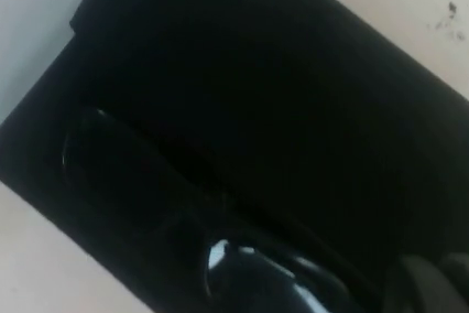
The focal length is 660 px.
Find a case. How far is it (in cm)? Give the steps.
Position in the image: (295, 96)
Edges: (125, 287), (364, 23)
Size in the image = sqrt((364 - 125)^2 + (287 - 23)^2) = 356 px
Real size: about 13.0 cm
Distance = focal length * real size / size in the image = 660 * 13.0 / 356 = 24.1 cm
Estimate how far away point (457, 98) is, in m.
0.221
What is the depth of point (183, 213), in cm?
24.8
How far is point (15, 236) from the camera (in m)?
0.294
